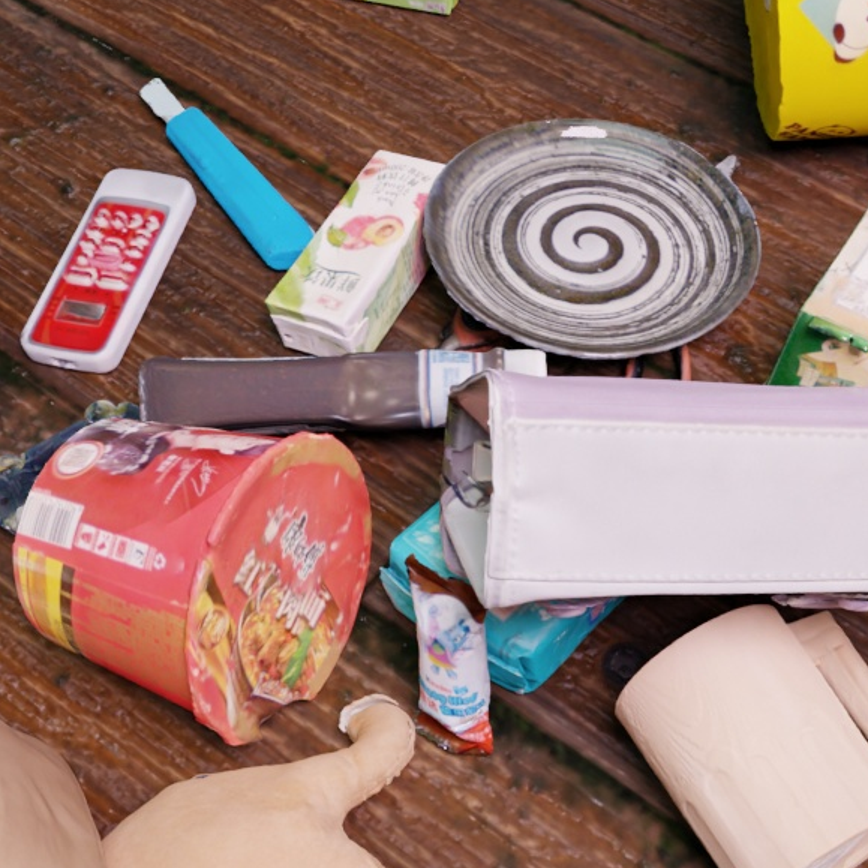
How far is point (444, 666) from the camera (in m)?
0.59
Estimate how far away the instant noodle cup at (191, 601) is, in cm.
61.3
